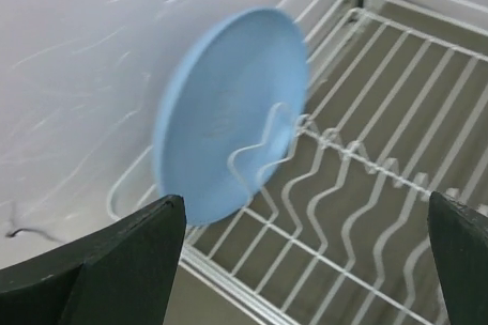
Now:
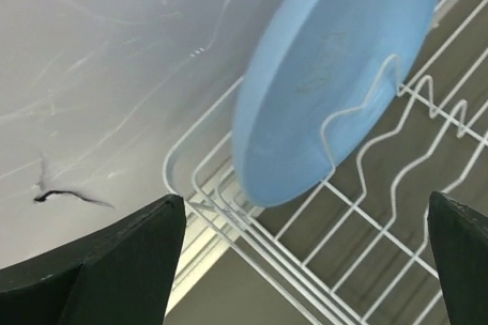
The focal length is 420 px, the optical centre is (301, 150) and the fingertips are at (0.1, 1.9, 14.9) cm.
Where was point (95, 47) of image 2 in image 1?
[51, 112]
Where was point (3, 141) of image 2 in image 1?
out of view
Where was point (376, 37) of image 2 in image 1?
[268, 93]
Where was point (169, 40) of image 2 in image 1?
[106, 106]
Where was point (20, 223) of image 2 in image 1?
out of view
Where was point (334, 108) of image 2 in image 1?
[240, 146]
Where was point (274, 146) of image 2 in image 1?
[194, 178]
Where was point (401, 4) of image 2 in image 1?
[280, 67]
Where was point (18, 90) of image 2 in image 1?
out of view
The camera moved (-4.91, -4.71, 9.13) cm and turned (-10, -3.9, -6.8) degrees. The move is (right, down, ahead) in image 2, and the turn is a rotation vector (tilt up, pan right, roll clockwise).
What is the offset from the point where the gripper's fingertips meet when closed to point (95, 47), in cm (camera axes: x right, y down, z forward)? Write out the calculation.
Same point in image 1: (51, 112)
Lens distortion: small
With the camera's turn undone = (51, 112) rotated by (10, 3.9, 6.8) degrees = (90, 11)
Disparity in y = 11 - 47 = -36 px
Pixels from centre = 11 - 150 = -139 px
Depth = (focal length · move down - pixels from centre · move ahead) / disparity = (420 · (-4.71) - (-139) · 9.13) / (-36) = (-1978.2 - (-1269.07)) / (-36) = -709.13 / (-36) = 19.7 cm
Right of the camera ≈ -9.8 cm
Down from the camera ≈ -4.9 cm
From the fingertips = (right, down, depth) - fingertips = (-9.8, -4.9, 19.7) - (0.1, 1.9, 14.9) = (-9.9, -6.8, 4.8) cm
Between the fingers? no
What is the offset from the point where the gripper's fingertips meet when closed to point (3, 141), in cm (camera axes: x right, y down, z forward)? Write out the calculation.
Same point in image 1: out of view, so can't triangulate
Depth ≈ 19.4 cm
Right of the camera ≈ -14.0 cm
Down from the camera ≈ -0.4 cm
From the fingertips = (right, down, depth) - fingertips = (-14.0, -0.4, 19.4) - (0.1, 1.9, 14.9) = (-14.1, -2.3, 4.5) cm
Between the fingers? no
